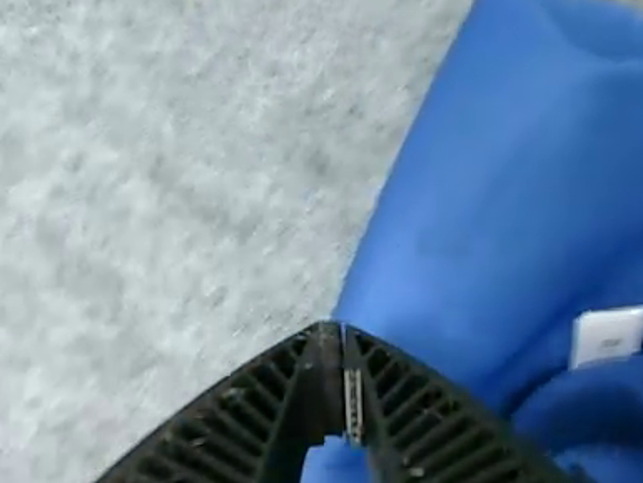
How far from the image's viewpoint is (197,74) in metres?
0.171

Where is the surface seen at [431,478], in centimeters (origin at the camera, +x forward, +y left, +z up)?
(9.2, -1.3, -2.9)

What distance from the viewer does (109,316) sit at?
0.192 meters

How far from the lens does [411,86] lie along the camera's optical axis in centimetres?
16.9

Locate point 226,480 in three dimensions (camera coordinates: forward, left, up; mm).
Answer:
(94, 11, -29)

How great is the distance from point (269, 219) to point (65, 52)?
0.058 metres

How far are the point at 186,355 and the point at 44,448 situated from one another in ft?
0.153

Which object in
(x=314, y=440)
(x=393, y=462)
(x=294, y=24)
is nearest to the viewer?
(x=393, y=462)

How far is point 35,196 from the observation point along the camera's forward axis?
18.2 centimetres

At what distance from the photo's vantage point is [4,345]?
0.195 meters

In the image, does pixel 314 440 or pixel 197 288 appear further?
pixel 197 288

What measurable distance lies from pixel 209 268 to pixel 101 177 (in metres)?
0.033

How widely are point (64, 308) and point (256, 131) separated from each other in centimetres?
6.5

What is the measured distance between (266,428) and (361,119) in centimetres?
8.8

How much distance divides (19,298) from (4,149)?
0.121 feet

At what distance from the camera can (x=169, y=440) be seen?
0.100 meters

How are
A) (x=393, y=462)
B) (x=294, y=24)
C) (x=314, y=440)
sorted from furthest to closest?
(x=294, y=24)
(x=314, y=440)
(x=393, y=462)

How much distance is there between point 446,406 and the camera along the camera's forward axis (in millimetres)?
106

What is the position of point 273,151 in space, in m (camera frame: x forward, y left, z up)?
(0.176, 0.011, 0.021)

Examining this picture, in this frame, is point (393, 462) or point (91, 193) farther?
point (91, 193)

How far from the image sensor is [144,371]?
7.74 inches

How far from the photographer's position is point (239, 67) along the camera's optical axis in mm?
170

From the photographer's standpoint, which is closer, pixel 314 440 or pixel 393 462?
pixel 393 462
